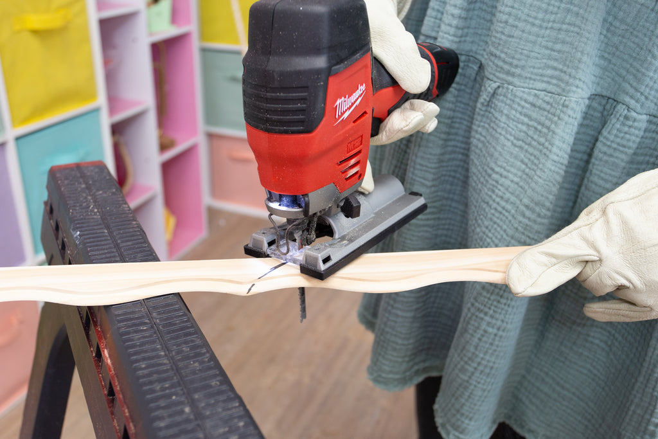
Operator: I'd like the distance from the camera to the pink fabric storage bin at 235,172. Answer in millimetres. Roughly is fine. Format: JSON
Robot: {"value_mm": 2346}
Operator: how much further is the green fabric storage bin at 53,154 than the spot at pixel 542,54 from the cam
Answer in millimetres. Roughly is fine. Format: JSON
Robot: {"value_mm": 678}
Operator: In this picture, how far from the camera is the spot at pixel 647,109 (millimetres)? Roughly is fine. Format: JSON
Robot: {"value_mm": 883}
